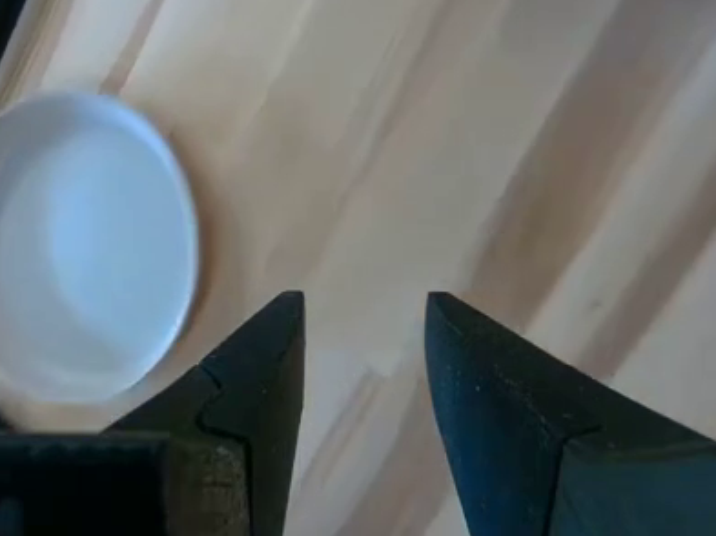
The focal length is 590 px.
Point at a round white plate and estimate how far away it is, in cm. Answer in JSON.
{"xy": [70, 221], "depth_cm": 36.9}
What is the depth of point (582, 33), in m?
0.28
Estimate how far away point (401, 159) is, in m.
0.30
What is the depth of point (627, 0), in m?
0.27
